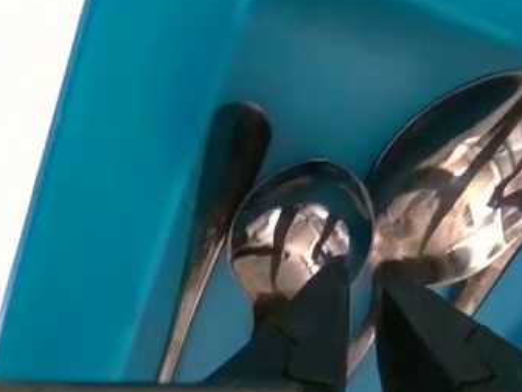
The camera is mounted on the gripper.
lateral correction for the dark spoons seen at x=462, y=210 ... right
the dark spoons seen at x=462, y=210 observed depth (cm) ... 12
